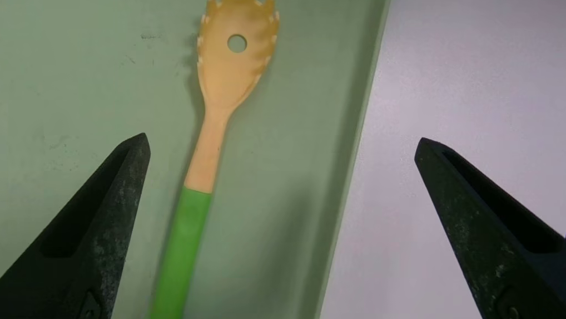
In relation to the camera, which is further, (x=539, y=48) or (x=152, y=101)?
(x=539, y=48)

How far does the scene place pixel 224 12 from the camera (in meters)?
0.17

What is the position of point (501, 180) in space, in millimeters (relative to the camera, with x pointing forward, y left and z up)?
(209, -122, -12)

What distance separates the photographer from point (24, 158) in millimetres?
163

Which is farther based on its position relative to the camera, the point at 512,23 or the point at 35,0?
the point at 512,23

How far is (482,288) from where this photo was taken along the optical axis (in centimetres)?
9.2

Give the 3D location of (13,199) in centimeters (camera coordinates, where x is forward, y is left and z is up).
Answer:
(16.2, 12.9, -1.9)

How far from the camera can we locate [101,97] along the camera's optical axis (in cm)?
17.0

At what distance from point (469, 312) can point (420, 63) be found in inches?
5.48

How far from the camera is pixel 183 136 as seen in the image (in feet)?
0.58

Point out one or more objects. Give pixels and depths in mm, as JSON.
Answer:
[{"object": "pasta spoon", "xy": [212, 140], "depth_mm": 167}]

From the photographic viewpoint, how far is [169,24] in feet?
0.58

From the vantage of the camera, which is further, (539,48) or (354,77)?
(539,48)

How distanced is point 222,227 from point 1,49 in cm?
13.8

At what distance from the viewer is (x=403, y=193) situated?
0.651 feet

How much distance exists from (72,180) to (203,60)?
0.09m

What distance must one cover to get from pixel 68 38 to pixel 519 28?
0.800 feet

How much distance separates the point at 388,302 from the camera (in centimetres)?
19.6
